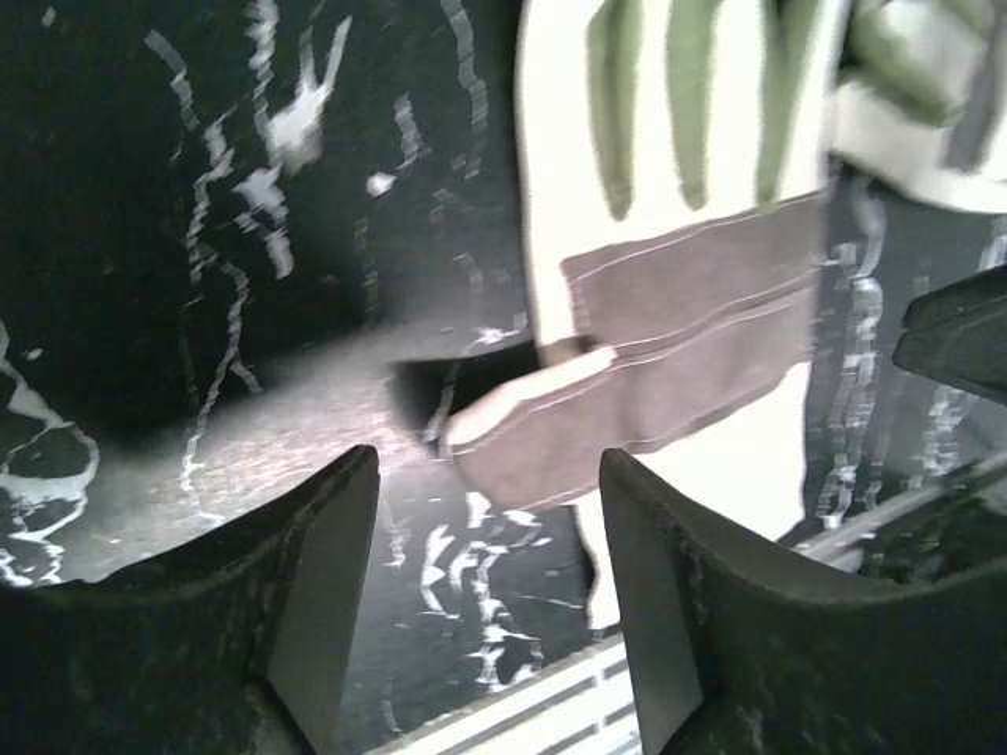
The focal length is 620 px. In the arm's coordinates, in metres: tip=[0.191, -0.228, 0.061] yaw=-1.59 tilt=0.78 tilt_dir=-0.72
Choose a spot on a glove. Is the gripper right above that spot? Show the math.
Glove: pixel (918, 114)
Spot straight below the gripper: (404, 403)
Gap right in the picture ≈ 0.227 m
Gap up in the picture ≈ 0.093 m
Picture right, in the arm's axes = (cos(yaw), sin(yaw)) = (cos(-1.59), sin(-1.59)) = (-0.019, -1.000)
Picture up, in the arm's axes = (-sin(yaw), cos(yaw)) = (1.000, -0.019)
Move = gap right × picture right + gap up × picture up = 0.227 × (-0.019, -1.000) + 0.093 × (1.000, -0.019) = (0.089, -0.229) m
Goal = tip + move = (0.191, -0.228) + (0.089, -0.229) = (0.280, -0.457) m
Distance to move = √(0.089² + (-0.229)²) = 0.246 m
Lined up (within 0.02 m)? 0.246 ≥ 0.02, so no
